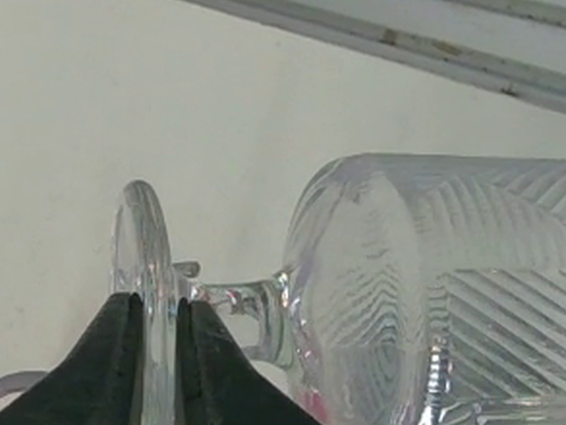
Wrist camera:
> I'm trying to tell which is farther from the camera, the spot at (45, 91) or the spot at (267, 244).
spot at (45, 91)
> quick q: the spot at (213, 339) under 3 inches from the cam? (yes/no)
no
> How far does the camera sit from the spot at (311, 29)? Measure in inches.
19
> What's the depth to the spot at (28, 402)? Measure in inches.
4
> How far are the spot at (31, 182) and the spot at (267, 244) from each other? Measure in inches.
9
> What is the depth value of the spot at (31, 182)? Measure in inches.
25
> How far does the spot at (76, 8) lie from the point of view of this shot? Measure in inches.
24
